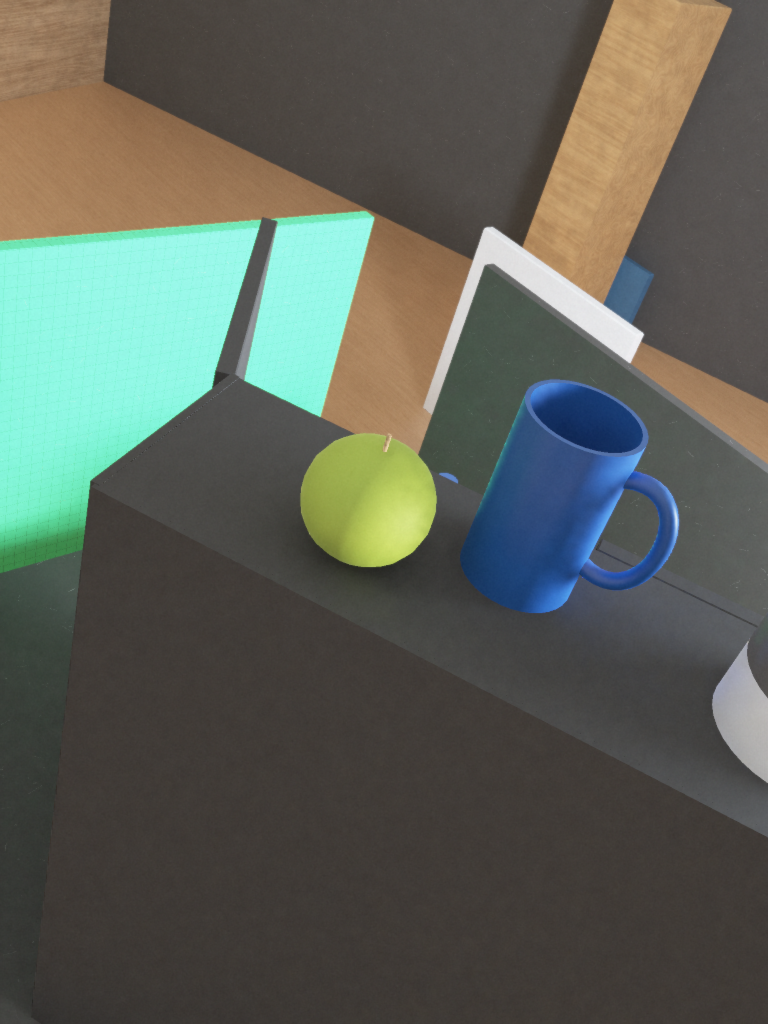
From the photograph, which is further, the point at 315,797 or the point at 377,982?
the point at 377,982

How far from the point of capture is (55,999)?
89.6 cm

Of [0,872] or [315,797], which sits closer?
[315,797]

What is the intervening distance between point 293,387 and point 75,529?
1.336 feet

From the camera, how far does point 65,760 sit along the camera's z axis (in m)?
0.70

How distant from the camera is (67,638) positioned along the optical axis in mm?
1278

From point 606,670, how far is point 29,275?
0.95m

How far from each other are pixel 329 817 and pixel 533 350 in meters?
1.06

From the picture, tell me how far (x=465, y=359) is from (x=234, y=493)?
112.9 centimetres

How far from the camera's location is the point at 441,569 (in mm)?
584

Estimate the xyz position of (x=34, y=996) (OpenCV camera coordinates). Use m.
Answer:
(-0.306, 0.424, 0.909)

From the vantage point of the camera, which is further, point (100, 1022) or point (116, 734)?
point (100, 1022)

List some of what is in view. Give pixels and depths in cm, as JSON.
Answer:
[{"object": "mug", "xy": [561, 499], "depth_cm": 52.6}]

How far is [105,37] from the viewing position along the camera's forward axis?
16.795ft

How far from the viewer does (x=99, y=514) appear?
0.57 meters

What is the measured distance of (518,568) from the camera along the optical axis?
1.828 ft

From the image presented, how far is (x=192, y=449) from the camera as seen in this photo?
0.61 meters

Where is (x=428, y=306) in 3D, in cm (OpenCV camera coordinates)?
(18.3, -84.4, 427.2)
